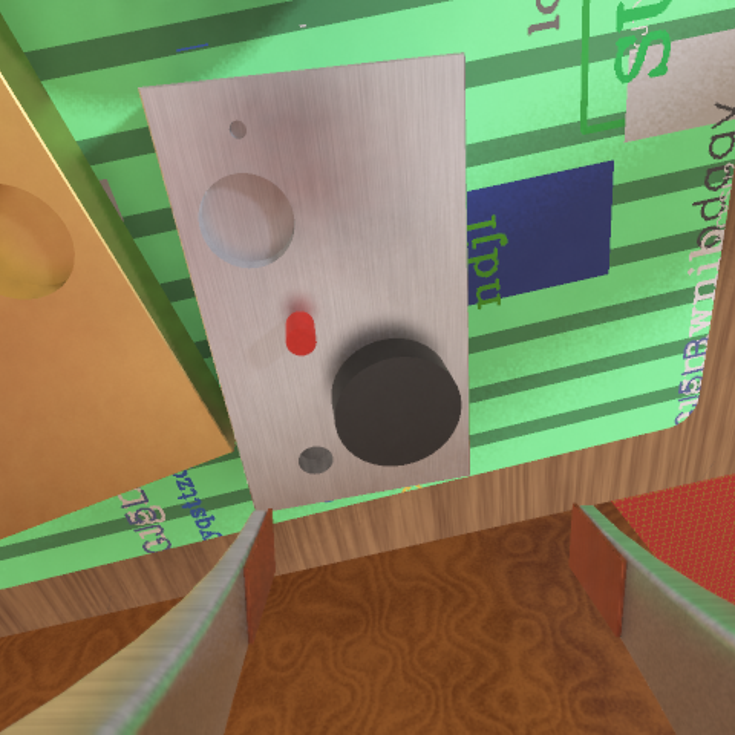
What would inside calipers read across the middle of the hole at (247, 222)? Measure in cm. 2.8 centimetres
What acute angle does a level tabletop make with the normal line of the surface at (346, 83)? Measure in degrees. 90 deg
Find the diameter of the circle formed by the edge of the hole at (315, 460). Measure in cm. 1.3 centimetres
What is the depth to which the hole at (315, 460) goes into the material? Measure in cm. 0.9 centimetres
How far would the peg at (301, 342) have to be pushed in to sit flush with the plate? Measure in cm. 1.4 centimetres
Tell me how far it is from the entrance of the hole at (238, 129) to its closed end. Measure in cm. 0.4 centimetres
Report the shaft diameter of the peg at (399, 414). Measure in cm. 4.4 centimetres
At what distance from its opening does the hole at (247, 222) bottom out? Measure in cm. 0.8 centimetres
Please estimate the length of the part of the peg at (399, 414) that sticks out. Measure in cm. 1.5 centimetres
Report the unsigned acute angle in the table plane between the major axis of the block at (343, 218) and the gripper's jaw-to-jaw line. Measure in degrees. 85 deg
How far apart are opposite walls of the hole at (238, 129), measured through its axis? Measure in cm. 0.5 centimetres
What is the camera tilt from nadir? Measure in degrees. 29 deg
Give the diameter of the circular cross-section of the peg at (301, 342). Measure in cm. 0.9 centimetres
